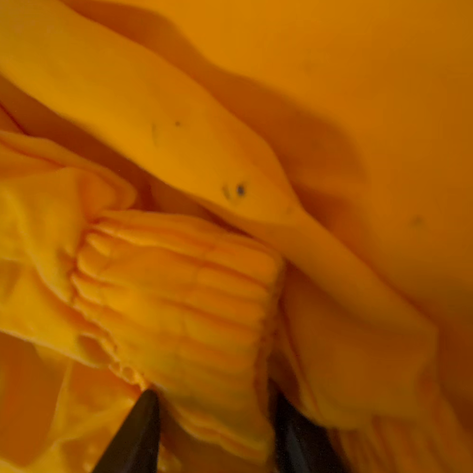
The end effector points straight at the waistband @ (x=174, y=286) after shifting 0.9cm left and 4.2cm up.
